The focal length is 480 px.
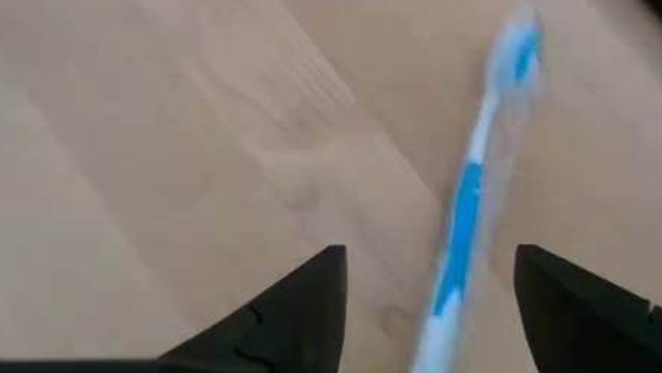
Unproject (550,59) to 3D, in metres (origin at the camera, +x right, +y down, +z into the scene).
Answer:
(0.101, -0.058, 0.207)

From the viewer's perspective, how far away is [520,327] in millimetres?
169

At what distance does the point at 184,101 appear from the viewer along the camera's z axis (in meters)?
0.175

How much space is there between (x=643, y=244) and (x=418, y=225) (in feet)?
0.333

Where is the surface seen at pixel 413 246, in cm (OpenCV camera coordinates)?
(3.1, 2.2, 17.2)

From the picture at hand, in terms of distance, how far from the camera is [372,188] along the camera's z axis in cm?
17.6

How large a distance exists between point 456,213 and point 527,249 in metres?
0.077

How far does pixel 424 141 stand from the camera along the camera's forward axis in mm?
186

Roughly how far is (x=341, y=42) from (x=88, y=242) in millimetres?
116

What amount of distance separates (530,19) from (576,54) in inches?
1.07

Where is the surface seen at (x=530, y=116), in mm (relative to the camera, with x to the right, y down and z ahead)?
(87, -30, 197)

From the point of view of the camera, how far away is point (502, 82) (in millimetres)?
197

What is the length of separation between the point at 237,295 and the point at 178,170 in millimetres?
47

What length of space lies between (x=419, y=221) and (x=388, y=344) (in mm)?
45

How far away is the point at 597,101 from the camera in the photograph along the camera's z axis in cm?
20.5

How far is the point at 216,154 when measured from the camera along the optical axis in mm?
171

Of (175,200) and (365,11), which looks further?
(365,11)

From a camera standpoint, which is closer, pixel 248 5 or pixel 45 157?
pixel 45 157

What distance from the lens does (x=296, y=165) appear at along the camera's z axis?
0.574 ft

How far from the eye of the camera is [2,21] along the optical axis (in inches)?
6.83
